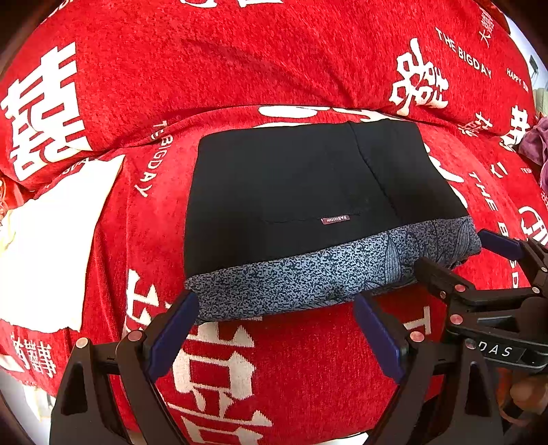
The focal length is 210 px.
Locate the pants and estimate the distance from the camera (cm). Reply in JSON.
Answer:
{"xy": [301, 191], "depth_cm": 15.3}

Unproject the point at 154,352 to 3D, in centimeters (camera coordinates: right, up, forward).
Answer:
(-4.6, -4.6, 6.1)

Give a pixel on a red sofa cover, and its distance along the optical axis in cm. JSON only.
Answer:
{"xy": [291, 359], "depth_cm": 14.2}

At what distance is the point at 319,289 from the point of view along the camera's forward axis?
4.91 inches

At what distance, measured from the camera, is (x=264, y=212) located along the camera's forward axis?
14.6cm

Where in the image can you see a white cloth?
(51,239)

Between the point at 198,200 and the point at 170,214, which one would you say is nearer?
the point at 198,200

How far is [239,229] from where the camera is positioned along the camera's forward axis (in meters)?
0.142

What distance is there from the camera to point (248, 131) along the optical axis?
19.5cm

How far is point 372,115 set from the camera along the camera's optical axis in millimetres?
353

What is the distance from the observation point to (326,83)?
300 millimetres

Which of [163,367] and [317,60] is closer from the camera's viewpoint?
[163,367]

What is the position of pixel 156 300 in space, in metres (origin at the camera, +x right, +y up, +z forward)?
(-0.111, -0.064, 0.167)

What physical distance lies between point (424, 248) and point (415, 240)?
0.011 meters

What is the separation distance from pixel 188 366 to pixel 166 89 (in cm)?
39.3

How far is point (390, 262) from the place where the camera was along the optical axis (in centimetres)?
12.7

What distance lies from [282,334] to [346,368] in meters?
0.061

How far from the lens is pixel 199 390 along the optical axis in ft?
0.431

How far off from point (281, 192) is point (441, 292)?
0.415ft

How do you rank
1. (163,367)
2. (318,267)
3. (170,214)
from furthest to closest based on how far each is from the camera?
(170,214) → (318,267) → (163,367)
